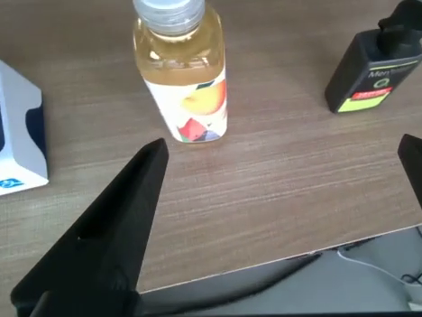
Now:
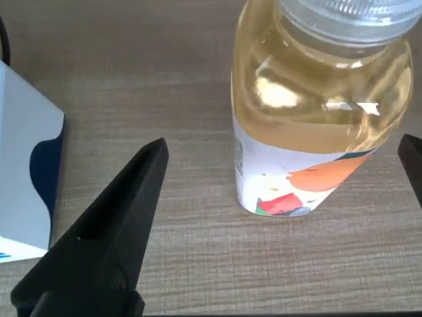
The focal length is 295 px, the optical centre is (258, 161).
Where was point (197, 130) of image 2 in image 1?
[139, 93]
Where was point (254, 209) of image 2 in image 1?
[181, 138]
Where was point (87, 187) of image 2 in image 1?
[67, 139]
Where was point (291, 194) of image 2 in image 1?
[192, 119]
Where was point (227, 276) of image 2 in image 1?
[170, 184]
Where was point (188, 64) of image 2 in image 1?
[128, 45]
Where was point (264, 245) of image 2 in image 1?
[193, 163]
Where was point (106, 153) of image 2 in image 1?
[77, 115]
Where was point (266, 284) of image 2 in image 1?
[196, 186]
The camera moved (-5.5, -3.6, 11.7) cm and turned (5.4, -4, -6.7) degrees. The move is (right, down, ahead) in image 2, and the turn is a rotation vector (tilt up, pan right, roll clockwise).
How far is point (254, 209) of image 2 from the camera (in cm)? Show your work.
Match in image 1: (181, 138)
Lens distortion: small
Without the rotation = (181, 138) rotated by (-5.4, 4, 6.7) degrees = (204, 158)
Shift in y = 158 − 209 = -51 px
Pixels from centre = 158 − 161 = -3 px
Depth = (focal length × move down − pixels from centre × move ahead) / shift = (295 × (-3.6) − (-3) × 11.7) / (-51) = (-1062 − (-35.1)) / (-51) = -1026.9 / (-51) = 20.1 cm
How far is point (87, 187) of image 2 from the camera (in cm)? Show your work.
Match in image 1: (67, 139)
Lens distortion: small
Without the rotation = (67, 139) rotated by (-5.4, 4, 6.7) degrees = (98, 147)
Shift in y = 147 − 187 = -40 px
Pixels from centre = 147 − 161 = -14 px
Depth = (focal length × move down − pixels from centre × move ahead) / shift = (295 × (-3.6) − (-14) × 11.7) / (-40) = (-1062 − (-163.8)) / (-40) = -898.2 / (-40) = 22.5 cm
